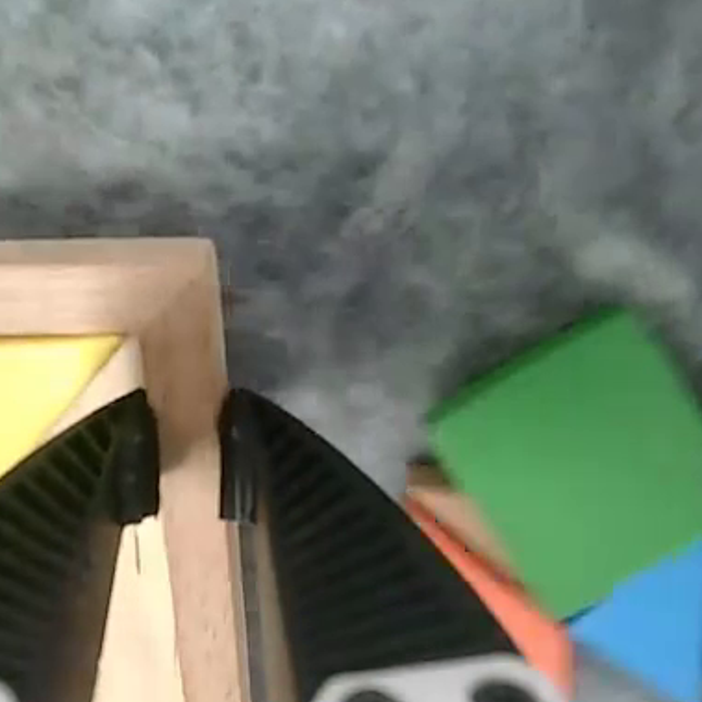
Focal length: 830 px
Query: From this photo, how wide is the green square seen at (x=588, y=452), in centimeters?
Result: 3.4 cm
